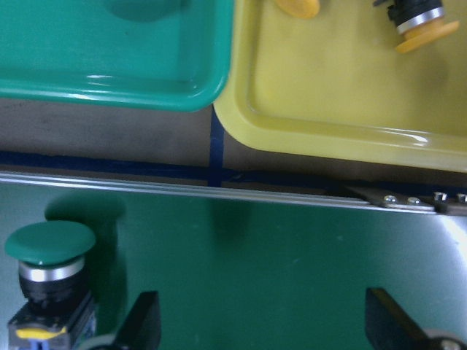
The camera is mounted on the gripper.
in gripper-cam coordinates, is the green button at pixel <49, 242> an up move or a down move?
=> up
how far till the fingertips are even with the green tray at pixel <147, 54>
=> 8.3 cm
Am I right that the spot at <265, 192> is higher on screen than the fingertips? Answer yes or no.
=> yes
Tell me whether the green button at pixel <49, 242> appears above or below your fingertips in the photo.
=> above
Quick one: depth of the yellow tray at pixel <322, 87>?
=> 24.4 cm
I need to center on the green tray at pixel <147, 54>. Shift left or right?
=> left
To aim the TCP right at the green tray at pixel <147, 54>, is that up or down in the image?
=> up
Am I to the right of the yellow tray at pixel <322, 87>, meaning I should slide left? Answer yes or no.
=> no
